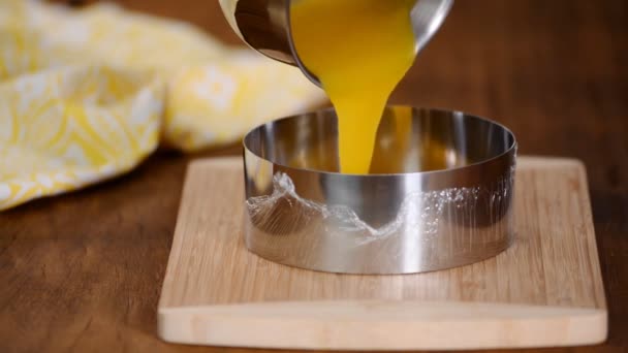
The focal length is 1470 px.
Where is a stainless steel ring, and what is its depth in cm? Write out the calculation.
Location: (382, 205)
Endpoints: (246, 199), (512, 189)
Apparent size = sqrt((512 - 246)**2 + (199 - 189)**2) = 266 px
Physical size ~ 15.9 cm
Distance from the camera = focal length * physical size / apparent size = 1470 * 15.9 / 266 = 87.9 cm
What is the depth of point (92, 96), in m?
1.13
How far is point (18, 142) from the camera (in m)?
1.07
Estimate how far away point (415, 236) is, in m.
0.86
